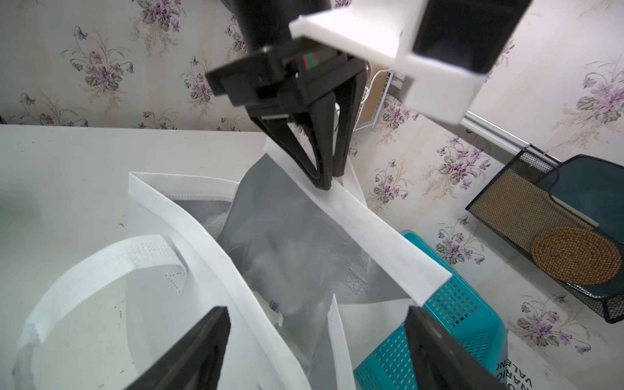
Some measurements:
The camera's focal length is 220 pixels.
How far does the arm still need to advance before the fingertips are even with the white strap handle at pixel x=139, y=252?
3.8 cm
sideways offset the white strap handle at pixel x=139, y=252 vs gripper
left by 10.5 cm
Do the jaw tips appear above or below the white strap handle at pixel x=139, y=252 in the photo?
below
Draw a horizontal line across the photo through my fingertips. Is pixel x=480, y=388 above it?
no
